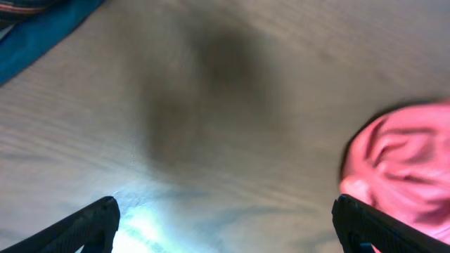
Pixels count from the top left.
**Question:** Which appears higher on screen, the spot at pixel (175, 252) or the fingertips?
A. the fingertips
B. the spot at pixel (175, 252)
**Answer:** A

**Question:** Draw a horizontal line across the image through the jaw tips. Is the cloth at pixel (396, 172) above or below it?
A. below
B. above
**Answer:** B

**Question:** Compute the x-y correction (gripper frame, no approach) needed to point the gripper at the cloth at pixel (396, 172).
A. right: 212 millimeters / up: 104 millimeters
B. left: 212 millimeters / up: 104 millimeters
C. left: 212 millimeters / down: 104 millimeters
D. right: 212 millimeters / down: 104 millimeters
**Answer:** D

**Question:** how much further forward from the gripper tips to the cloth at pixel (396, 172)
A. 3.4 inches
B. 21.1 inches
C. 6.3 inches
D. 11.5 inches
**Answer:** C

